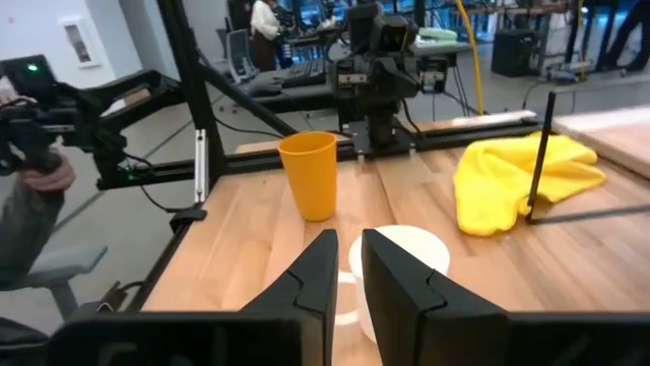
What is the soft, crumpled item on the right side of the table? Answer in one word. Cloth
which one closer to camera, pixel (x=507, y=64) or pixel (x=278, y=171)? Tell me briefly. Pixel (x=278, y=171) is closer.
How much distance separates the camera from pixel (x=633, y=222)? Answer in mm. Tell me briefly. 422 millimetres, roughly.
Say the depth of the mug at (x=421, y=247). Answer in mm. Tell me briefly. Approximately 300 millimetres.
Say the depth of pixel (x=375, y=321). Answer in mm. Tell me briefly. Maybe 90 millimetres.
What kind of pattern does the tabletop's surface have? Wood grain in joined strips
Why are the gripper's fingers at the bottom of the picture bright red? The gripper's fingers are black, not bright red.
